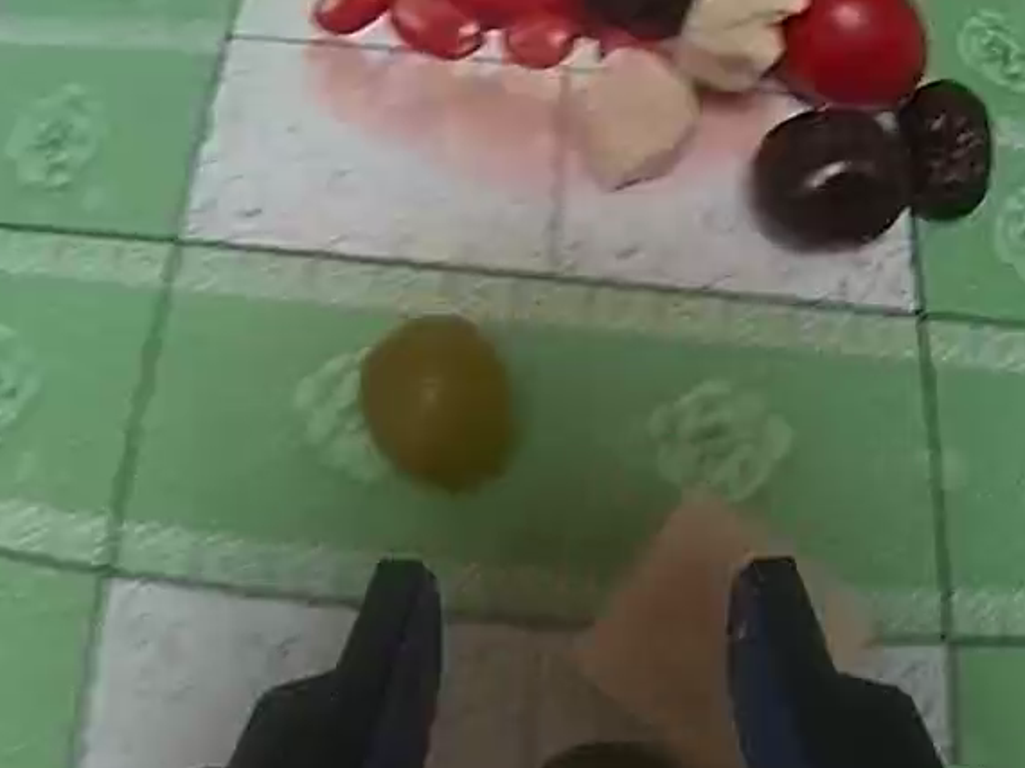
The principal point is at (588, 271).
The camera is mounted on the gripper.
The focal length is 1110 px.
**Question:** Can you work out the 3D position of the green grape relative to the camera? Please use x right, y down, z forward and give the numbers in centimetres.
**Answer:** -2.0, 1.4, 16.0

